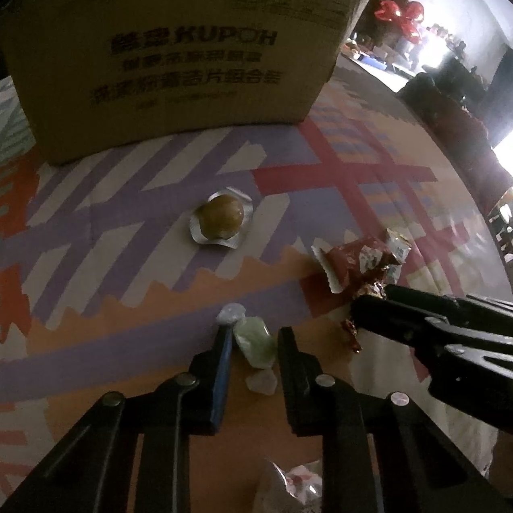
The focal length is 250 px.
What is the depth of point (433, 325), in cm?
8.0
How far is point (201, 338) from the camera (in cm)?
12.4
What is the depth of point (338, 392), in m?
0.071
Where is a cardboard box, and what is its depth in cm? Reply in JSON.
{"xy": [173, 78], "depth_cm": 11.8}
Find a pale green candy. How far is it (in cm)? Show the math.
Position in the image: (256, 343)
Edges: (241, 318), (271, 366)
Apparent size = √((271 − 241)² + (366 − 318)²) = 57 px
Real size ≈ 2.9 cm
Distance from the camera = focal length × real size / apparent size = 250 × 2.9 / 57 = 12.7 cm
